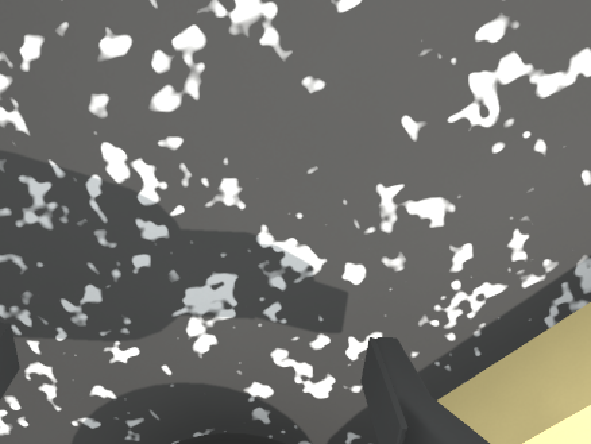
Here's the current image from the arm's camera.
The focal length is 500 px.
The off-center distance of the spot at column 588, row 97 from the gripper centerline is 0.086 meters right.
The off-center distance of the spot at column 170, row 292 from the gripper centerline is 0.007 meters left.
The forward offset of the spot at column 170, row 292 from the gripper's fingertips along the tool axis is 0.016 meters.
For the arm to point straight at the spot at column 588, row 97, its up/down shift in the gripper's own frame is 0.057 meters up.
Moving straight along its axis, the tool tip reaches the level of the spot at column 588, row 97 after 0.015 meters.
